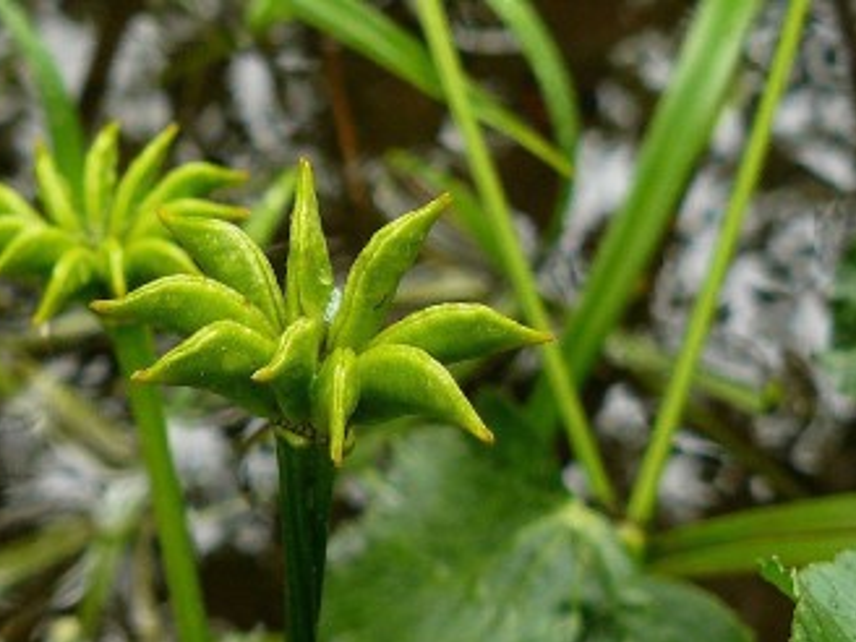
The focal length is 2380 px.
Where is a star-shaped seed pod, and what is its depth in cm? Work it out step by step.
Position in the image: (317, 330)
Endpoints: (92, 304), (546, 340)
Apparent span = sqrt((546 - 92)^2 + (340 - 304)^2) = 455 px
Actual span ≈ 2.7 cm
Depth = focal length * actual span / apparent span = 2380 * 2.7 / 455 = 14.1 cm
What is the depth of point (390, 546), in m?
0.20
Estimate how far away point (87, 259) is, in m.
0.16
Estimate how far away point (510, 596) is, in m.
0.20
